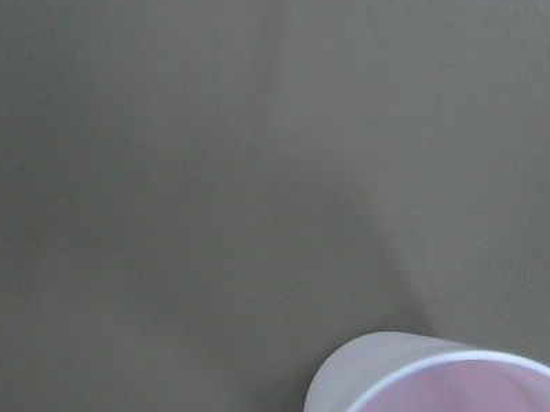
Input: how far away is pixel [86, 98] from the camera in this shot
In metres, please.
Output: 0.221 m
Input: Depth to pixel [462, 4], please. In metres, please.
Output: 0.228 m
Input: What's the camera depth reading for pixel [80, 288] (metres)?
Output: 0.220 m
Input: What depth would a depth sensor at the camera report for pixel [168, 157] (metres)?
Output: 0.222 m
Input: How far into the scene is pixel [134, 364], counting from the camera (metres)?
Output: 0.221 m
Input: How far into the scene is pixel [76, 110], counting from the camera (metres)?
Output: 0.221 m
